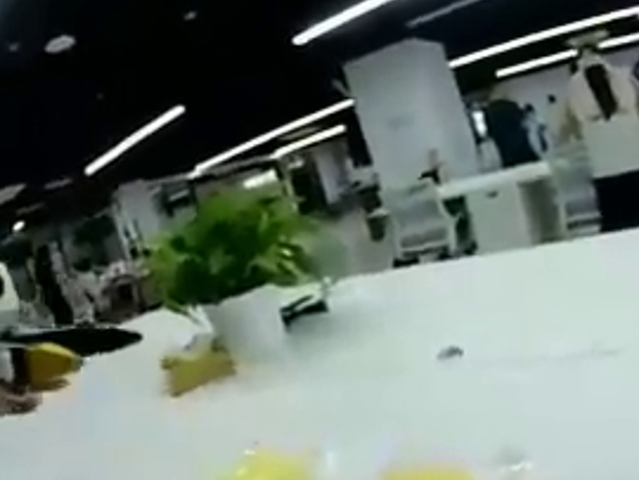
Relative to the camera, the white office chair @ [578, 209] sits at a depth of two hundred eighty-two centimetres.
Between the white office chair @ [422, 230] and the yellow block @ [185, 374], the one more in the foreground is the yellow block.
